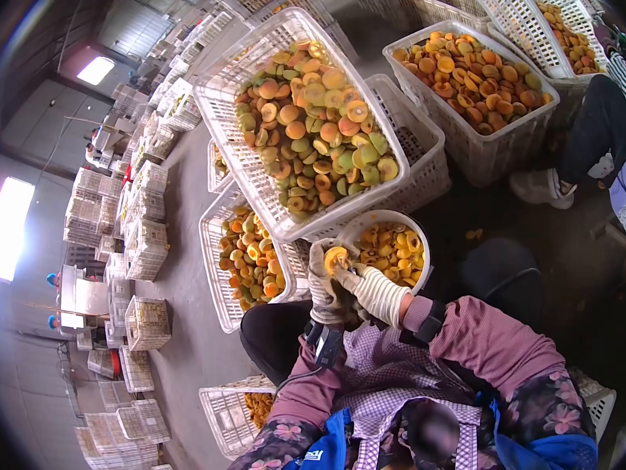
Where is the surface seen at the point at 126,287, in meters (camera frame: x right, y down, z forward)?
(-2.477, 0.661, 2.399)

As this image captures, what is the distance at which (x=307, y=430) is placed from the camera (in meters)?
0.27

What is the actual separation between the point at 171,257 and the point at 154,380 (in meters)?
1.37

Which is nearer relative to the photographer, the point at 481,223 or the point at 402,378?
the point at 402,378

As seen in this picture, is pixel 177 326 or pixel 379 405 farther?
pixel 177 326

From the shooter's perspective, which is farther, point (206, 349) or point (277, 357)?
point (206, 349)

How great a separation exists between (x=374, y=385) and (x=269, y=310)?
26.2 cm

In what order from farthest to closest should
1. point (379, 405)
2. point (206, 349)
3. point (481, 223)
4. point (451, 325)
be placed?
1. point (206, 349)
2. point (481, 223)
3. point (379, 405)
4. point (451, 325)

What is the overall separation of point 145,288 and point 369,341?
8.087 feet

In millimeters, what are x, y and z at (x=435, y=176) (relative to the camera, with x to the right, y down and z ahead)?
(343, -167, 603)

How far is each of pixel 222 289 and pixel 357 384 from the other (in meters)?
0.64

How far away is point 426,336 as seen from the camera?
0.924ft

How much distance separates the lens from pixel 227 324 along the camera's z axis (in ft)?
2.47

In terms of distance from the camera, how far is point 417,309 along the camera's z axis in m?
0.29

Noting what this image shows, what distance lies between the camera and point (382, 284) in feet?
1.08

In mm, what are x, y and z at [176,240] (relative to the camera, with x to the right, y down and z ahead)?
(-1110, 35, 1720)

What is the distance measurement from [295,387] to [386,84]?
0.84 m

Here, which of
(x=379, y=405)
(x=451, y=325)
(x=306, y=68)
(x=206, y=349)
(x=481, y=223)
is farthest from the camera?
(x=206, y=349)

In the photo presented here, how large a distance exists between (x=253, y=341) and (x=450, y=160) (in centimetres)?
84.6

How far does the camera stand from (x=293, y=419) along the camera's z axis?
290 millimetres

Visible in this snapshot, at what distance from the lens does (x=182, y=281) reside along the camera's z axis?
151.6 cm

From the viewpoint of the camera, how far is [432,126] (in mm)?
498

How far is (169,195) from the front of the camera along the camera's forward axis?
2.03 metres
